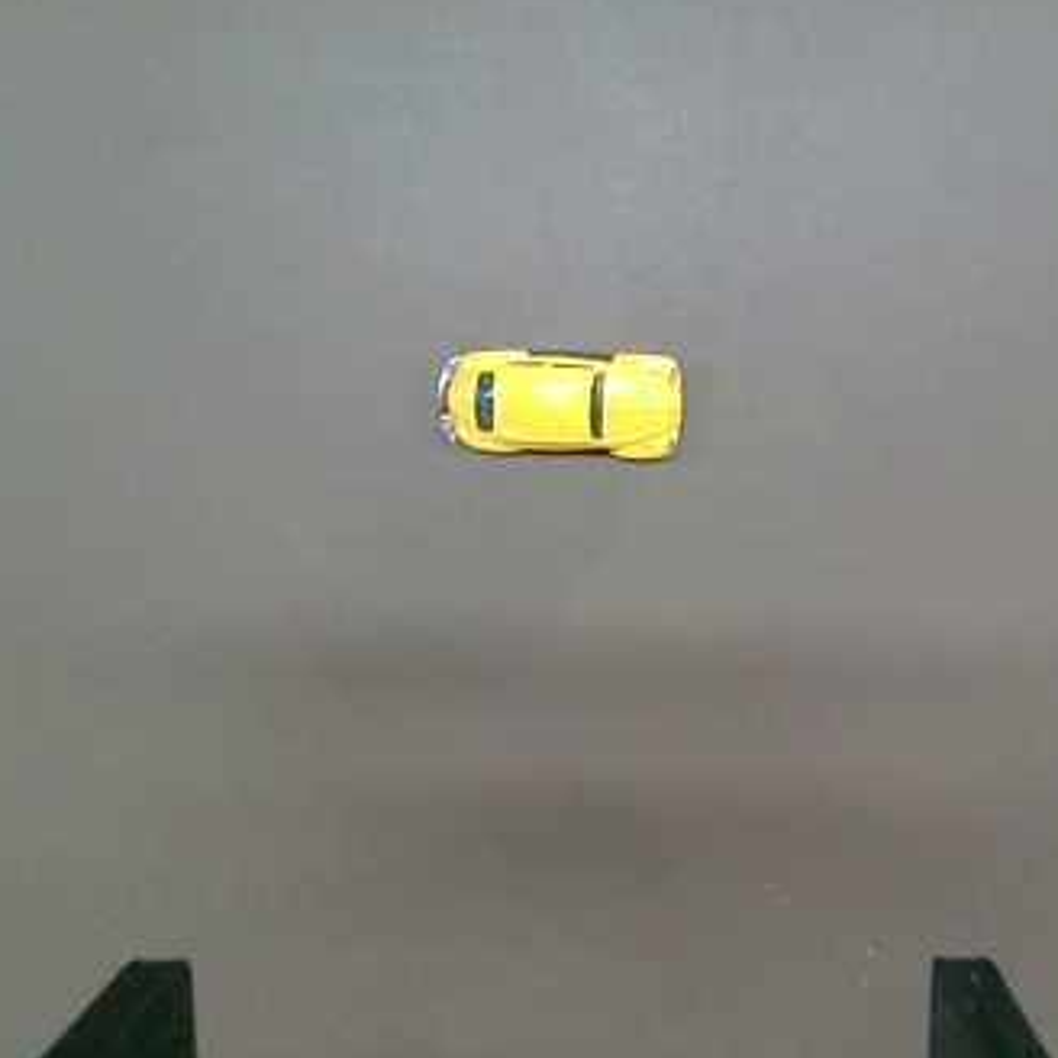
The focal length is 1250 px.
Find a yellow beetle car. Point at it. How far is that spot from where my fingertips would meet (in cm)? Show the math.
Where the fingertips would meet: pixel (567, 983), depth: about 16.4 cm
Yellow beetle car: pixel (511, 398), depth: about 54.8 cm
Forward = object depth - fingertip depth = 54.8 - 16.4 = 38.4 cm
Right of the fingertips: about -4.8 cm
Down from the fingertips: about -11.1 cm
Distance = sqrt(forward^2 + right^2 + down^2) = sqrt(38.4^2 + (-4.8)^2 + (-11.1)^2) = 40.3 cm
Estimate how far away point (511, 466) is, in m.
0.581
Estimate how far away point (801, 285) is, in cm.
56.8
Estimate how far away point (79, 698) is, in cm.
59.6
